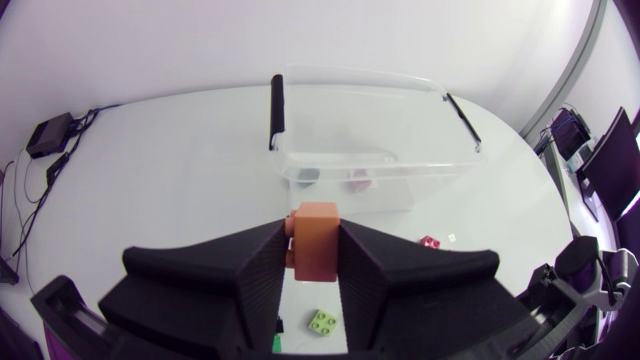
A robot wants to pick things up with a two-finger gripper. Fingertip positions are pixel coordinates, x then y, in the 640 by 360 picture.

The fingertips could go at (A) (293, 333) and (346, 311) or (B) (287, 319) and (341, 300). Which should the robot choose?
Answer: A

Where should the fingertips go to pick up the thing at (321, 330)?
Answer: [[305, 313], [338, 330]]

